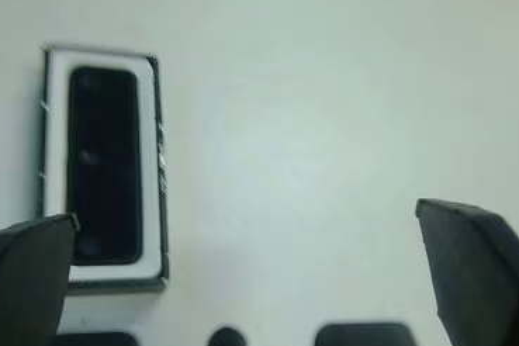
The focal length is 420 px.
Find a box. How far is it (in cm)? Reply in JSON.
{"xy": [104, 69], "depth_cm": 19.2}
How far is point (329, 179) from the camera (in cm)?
23.4
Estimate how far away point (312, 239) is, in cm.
22.0
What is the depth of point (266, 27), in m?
0.255
